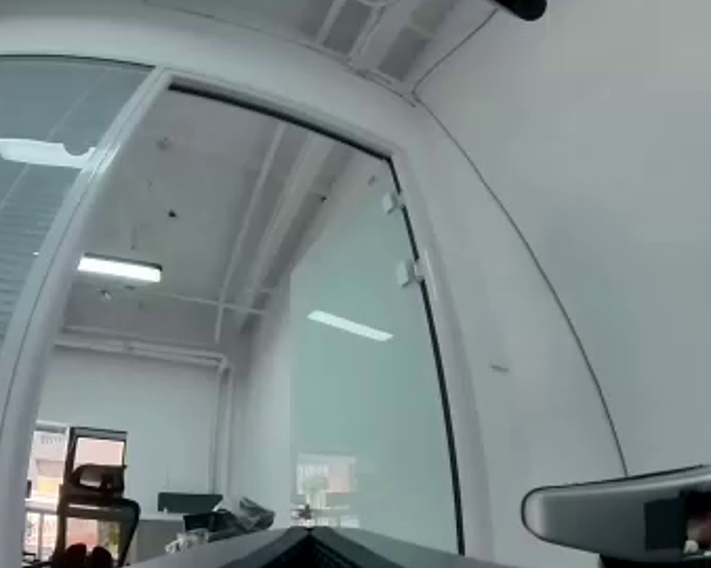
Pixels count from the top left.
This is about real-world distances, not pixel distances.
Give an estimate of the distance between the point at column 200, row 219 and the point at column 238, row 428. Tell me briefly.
Around 259 centimetres.

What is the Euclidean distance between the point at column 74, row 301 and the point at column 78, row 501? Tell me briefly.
About 332 centimetres apart.

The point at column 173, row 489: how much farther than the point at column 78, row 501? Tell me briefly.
About 184 centimetres.

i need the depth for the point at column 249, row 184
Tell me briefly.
It's about 282 centimetres away.

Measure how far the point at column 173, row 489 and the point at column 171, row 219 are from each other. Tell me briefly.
My estimate is 306 centimetres.

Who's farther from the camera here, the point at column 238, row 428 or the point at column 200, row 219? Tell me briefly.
The point at column 238, row 428 is the farther one.

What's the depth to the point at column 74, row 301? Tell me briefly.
Roughly 324 centimetres from the viewpoint.

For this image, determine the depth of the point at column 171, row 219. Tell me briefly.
295 centimetres from the camera.

